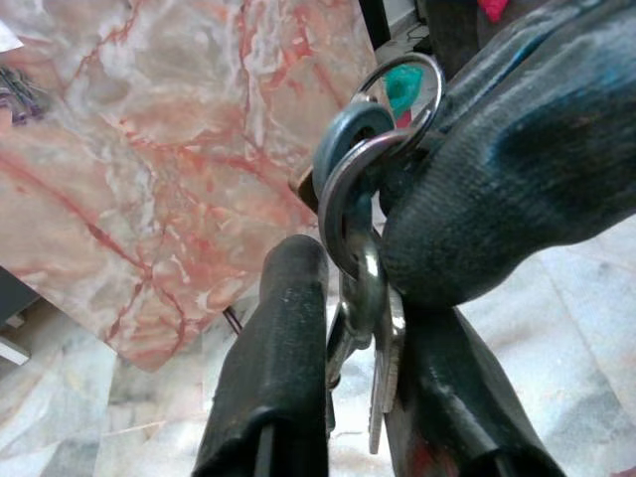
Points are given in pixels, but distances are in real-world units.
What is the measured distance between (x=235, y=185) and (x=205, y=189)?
0.064 m

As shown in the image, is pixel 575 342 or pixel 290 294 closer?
pixel 290 294

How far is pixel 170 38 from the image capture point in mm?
665

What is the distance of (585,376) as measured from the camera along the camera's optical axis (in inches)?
29.72

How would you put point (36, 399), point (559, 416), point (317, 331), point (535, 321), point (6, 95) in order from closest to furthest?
point (317, 331)
point (6, 95)
point (559, 416)
point (535, 321)
point (36, 399)

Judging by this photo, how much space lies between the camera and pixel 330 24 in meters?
0.842

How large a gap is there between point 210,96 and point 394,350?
29.87 inches

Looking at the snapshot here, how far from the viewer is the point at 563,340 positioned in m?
0.811

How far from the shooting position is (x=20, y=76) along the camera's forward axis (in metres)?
0.563

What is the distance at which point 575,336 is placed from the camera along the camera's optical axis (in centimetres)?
80.7

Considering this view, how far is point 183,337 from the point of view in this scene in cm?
86.0

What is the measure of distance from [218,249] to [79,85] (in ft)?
1.250

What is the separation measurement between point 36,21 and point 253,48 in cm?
34.0

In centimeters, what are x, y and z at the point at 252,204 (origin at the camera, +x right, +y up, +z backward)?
(-14.7, 7.2, -86.4)

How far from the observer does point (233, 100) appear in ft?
2.510

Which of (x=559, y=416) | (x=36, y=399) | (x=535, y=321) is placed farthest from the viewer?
(x=36, y=399)

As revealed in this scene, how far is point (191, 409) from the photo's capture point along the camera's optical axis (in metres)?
1.008

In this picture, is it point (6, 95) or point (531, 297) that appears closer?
point (6, 95)

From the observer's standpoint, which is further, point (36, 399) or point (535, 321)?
point (36, 399)

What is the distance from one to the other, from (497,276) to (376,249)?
0.81 inches

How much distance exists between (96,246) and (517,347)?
0.837 metres

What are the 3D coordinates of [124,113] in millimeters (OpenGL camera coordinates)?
(-323, 204, -658)

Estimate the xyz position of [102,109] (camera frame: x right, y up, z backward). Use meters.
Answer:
(-0.348, 0.205, -0.638)
